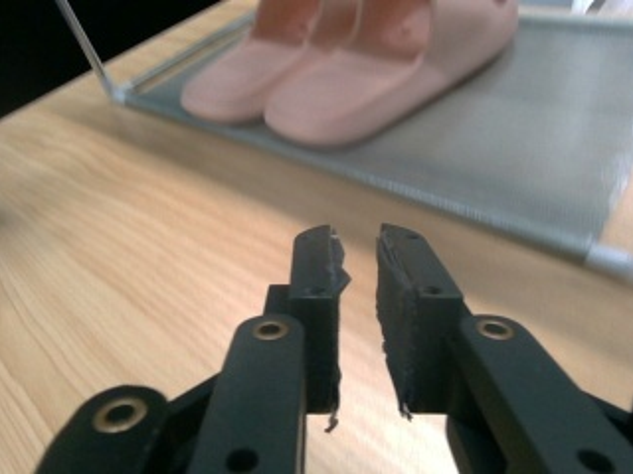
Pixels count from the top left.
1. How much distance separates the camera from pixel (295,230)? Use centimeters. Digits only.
26
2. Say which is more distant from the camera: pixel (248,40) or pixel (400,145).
pixel (248,40)
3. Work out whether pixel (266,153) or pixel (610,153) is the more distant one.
pixel (266,153)
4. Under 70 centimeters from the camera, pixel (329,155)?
yes
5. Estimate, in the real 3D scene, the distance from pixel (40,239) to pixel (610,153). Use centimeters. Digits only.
38
